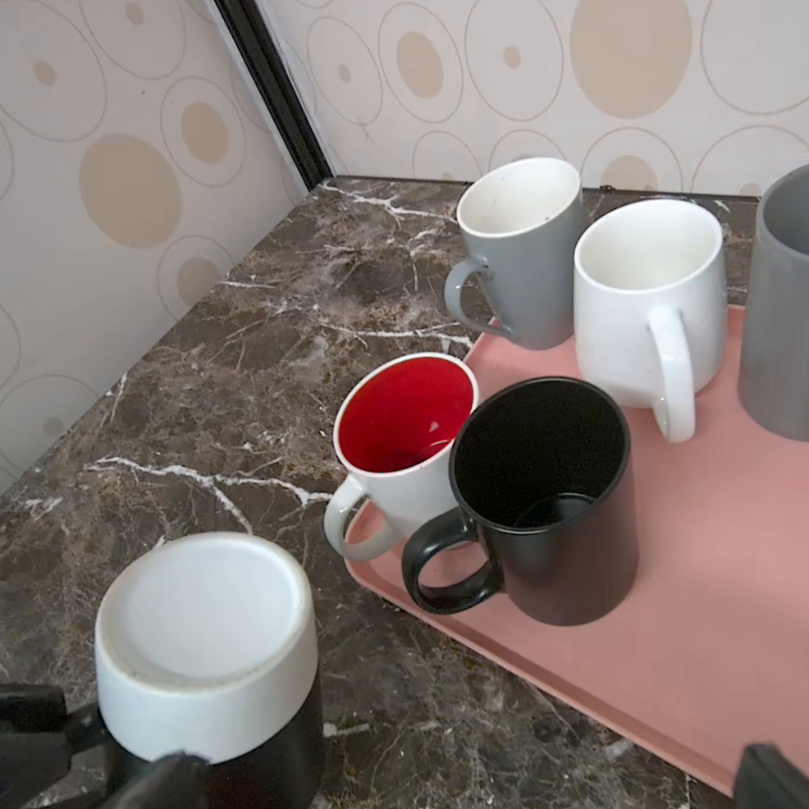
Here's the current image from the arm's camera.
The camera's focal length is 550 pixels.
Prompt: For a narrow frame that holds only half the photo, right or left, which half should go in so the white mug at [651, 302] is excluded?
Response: left

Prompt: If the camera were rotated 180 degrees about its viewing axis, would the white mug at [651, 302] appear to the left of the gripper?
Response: yes

